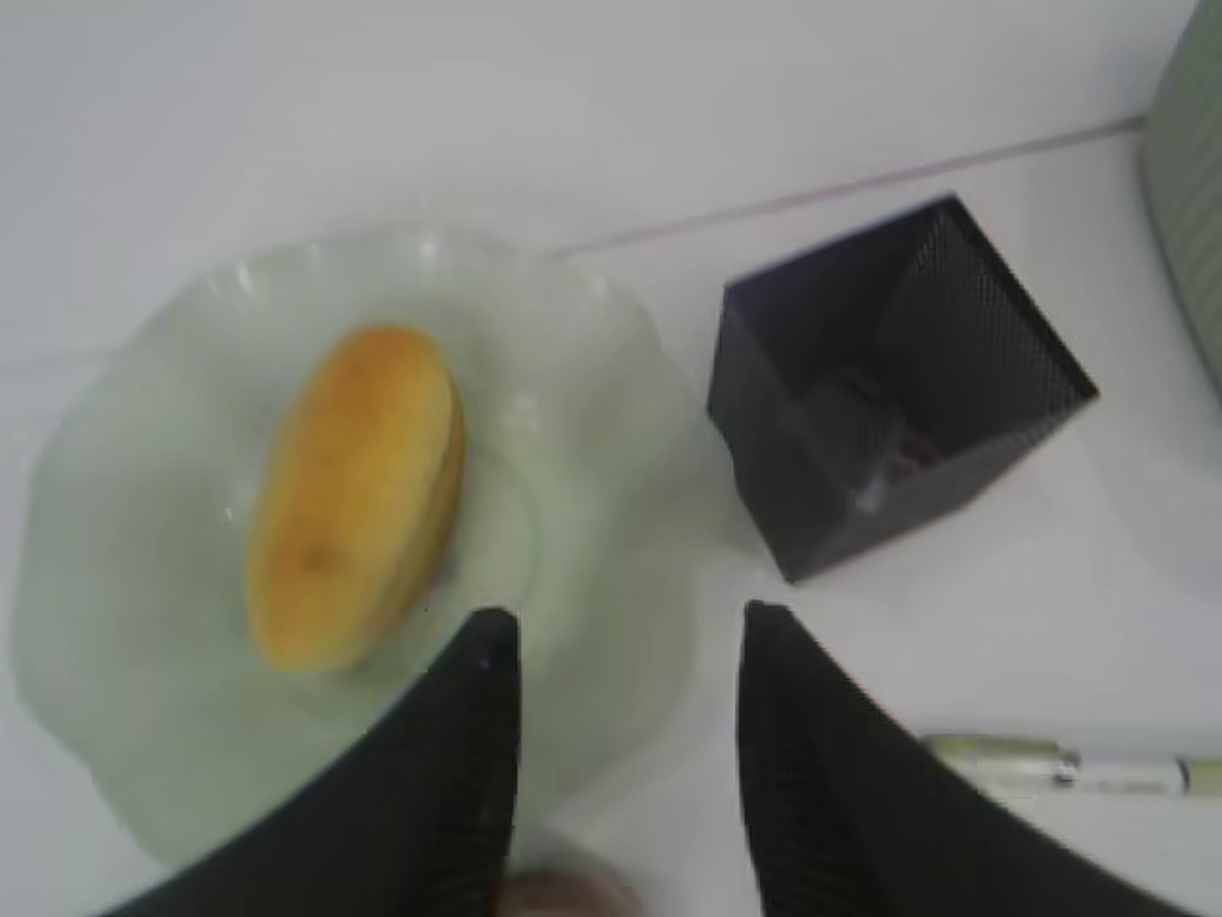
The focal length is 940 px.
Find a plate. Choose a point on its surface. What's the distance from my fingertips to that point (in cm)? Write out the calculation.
Where the fingertips would meet: at (628, 675), depth ≈ 12.0 cm
Plate: at (596, 495), depth ≈ 33.7 cm
Forward = object depth − fingertip depth = 33.7 − 12.0 = 21.7 cm
Right of the fingertips ≈ -0.7 cm
Down from the fingertips ≈ -0.7 cm
Straight-line distance = √(forward² + right² + down²) = √(21.7² + (-0.7)² + (-0.7)²) = 21.7 cm
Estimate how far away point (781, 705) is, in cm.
9.5
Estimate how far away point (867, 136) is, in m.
0.41
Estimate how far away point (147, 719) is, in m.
0.28
